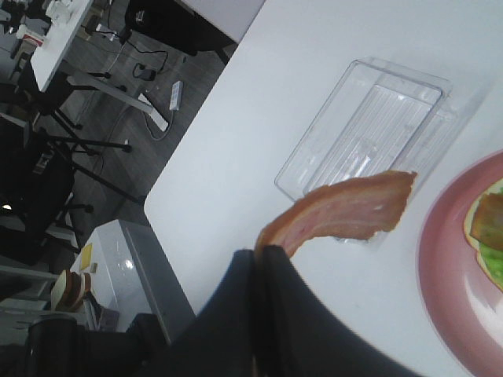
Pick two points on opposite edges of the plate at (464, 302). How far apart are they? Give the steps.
Actual span ~ 16.2 cm
Edges: (460, 173), (460, 361)
Apparent span = 361 - 173 = 188 px
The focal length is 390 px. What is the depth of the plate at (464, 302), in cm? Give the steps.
Depth = focal length * actual span / apparent span = 390 * 16.2 / 188 = 33.6 cm
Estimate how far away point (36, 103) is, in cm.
298.9
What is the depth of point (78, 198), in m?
3.226
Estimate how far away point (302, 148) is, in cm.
56.4
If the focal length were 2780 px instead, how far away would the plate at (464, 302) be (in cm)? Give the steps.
Depth = focal length * actual span / apparent span = 2780 * 16.2 / 188 = 239.6 cm
